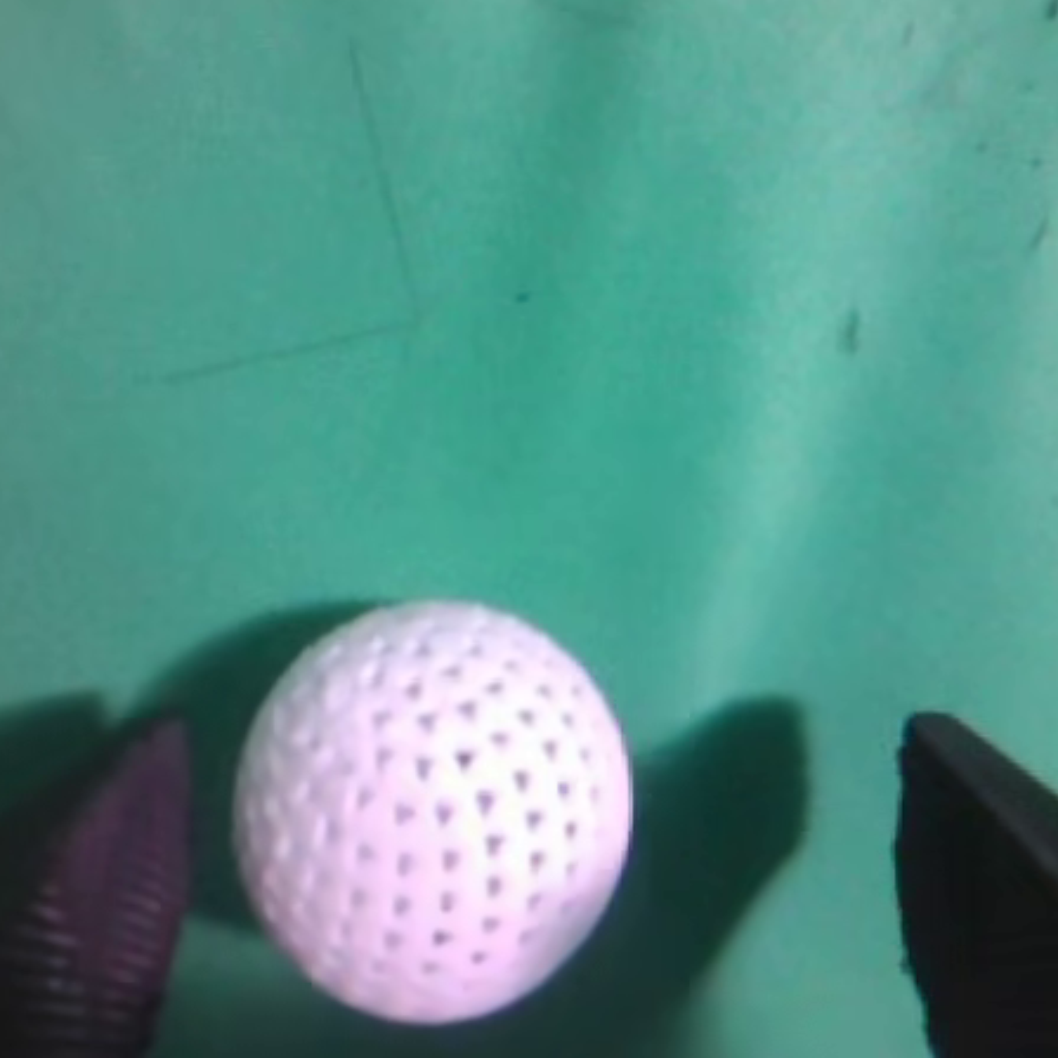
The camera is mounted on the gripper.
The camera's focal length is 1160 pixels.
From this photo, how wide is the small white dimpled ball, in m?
0.040 m.
